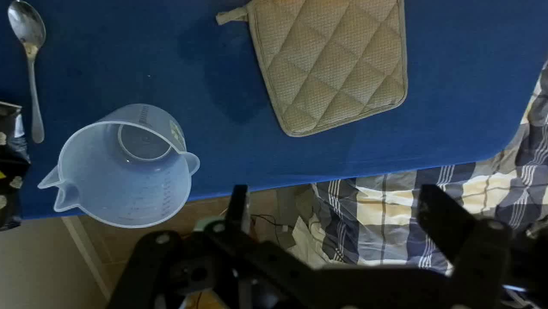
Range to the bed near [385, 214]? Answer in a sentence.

The image puts the bed near [385, 214] at a depth of 918 mm.

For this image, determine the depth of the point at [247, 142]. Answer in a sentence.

The distance between the lens and the point at [247, 142] is 497 mm.

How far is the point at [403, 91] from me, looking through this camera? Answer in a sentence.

The point at [403, 91] has a depth from the camera of 486 mm.

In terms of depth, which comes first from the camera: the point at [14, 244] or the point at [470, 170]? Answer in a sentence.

In the comparison between the point at [14, 244] and the point at [470, 170], the closer to the camera is the point at [470, 170].

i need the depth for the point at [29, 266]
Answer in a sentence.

The distance from the camera to the point at [29, 266] is 1153 mm.

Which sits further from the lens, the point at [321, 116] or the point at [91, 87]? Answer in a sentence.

When the point at [91, 87] and the point at [321, 116] are compared by camera distance, the farther is the point at [321, 116].

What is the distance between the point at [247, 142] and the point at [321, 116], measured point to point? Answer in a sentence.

As the crow flies, the point at [247, 142] to the point at [321, 116] is 124 mm.

